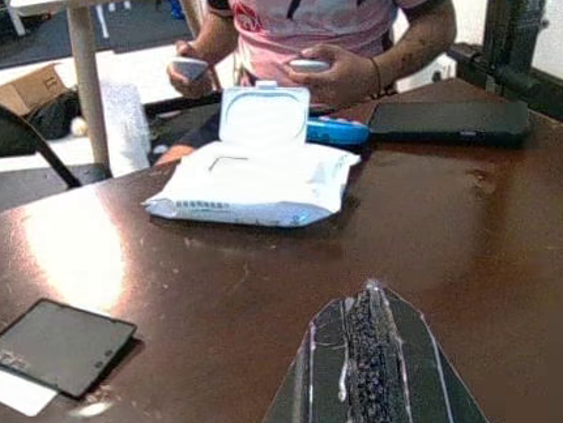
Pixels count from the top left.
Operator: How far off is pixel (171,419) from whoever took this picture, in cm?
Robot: About 29.2 cm
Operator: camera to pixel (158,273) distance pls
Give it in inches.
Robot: About 16.1 in
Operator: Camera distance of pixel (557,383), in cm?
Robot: About 29.0 cm
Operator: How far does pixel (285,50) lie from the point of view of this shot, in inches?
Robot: About 39.8 in
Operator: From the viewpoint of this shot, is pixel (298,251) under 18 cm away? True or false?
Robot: False
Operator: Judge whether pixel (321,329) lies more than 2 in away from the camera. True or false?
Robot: True
